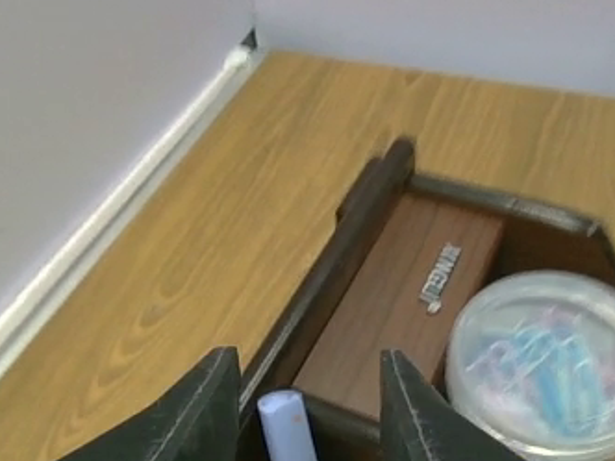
> distance from camera to the surface at (213, 280)? (Unit: inches)
~17.2in
> distance from camera to the surface at (399, 89)? (Unit: inches)
~21.5in
> distance from camera to the surface at (186, 263)? (Unit: inches)
~17.7in
> distance from camera to the surface at (23, 228)? (Unit: inches)
~17.9in
> distance from camera to the surface at (443, 413)? (Unit: inches)
~4.0in
> distance from camera to the surface at (195, 189)? (Unit: inches)
~19.7in
> How far would I have to move to get from the surface at (195, 189) to the surface at (434, 45) in a straight line? (Unit: inches)
~9.3in
> Estimate the distance that separates the surface at (399, 89) and the surface at (213, 280). (Unit: inches)
~8.4in
